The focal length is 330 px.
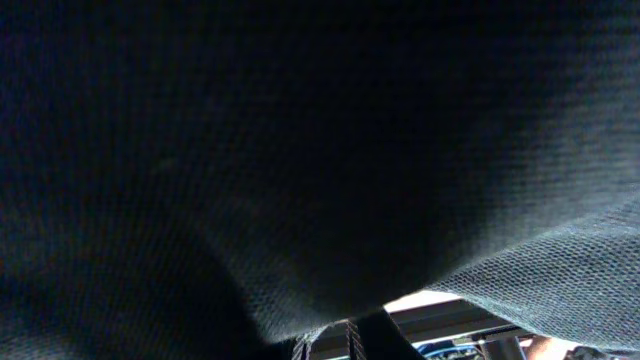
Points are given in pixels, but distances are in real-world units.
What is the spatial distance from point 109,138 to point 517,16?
0.055 metres

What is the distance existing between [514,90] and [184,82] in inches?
1.67

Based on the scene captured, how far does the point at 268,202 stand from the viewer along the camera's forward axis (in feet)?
0.160

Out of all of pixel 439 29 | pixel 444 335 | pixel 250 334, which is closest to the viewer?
pixel 439 29

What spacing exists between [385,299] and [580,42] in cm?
5.0

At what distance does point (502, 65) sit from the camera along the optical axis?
40 mm

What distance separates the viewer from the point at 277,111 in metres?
0.043

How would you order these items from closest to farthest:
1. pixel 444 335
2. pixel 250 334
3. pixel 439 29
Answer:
pixel 439 29 → pixel 250 334 → pixel 444 335

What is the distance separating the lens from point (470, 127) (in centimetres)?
4.3

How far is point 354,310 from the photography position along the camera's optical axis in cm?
6.3

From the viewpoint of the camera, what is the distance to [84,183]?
0.156ft

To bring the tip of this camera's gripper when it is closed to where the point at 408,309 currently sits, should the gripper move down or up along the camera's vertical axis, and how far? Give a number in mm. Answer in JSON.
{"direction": "down", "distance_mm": 46}

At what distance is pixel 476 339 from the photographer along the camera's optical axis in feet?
0.697

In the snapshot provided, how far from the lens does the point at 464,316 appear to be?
0.199 m

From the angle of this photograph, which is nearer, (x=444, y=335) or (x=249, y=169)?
(x=249, y=169)

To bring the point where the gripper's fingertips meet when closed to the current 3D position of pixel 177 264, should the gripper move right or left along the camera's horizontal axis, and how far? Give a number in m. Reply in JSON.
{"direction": "left", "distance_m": 0.023}

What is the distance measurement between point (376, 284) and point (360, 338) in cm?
1.3

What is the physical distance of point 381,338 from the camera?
0.201ft

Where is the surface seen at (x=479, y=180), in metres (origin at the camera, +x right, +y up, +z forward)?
(0.023, 0.000, 0.047)

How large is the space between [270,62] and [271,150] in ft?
0.038

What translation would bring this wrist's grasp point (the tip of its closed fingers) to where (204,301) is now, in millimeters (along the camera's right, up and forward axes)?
(-20, 13, -39)

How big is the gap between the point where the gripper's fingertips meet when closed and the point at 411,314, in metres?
0.128

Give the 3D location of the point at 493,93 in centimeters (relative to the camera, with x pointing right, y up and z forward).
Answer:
(2.2, 1.1, 4.1)

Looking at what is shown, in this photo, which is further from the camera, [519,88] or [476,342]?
[476,342]

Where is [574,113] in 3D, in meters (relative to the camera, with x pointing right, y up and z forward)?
(0.034, 0.009, 0.043)

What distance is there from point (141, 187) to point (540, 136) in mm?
57

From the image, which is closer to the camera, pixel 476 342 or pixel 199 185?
pixel 199 185
